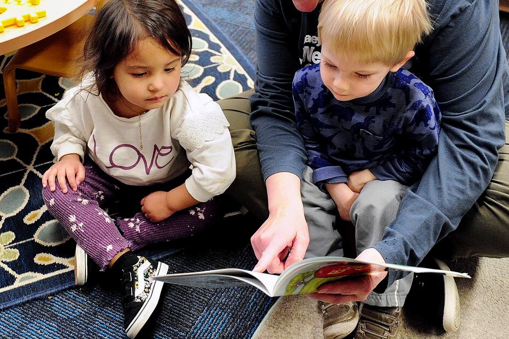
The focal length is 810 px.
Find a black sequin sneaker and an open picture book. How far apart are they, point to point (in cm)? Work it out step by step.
Black sequin sneaker: at (139, 289), depth ~ 140.7 cm
Open picture book: at (292, 275), depth ~ 104.1 cm
Difference in the image plane ~ 22.9 cm
Depth difference = 140.7 - 104.1 = 36.6 cm
Distance = sqrt(difference in the image plane**2 + depth difference**2) = sqrt(22.9**2 + 36.6**2) = 43.2 cm
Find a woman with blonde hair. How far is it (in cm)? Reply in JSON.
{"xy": [449, 59], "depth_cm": 126.2}
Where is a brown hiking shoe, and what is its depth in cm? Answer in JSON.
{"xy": [375, 336], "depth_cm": 132.9}
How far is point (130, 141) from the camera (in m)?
1.479
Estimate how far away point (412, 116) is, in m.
1.279
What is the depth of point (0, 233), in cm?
159.7
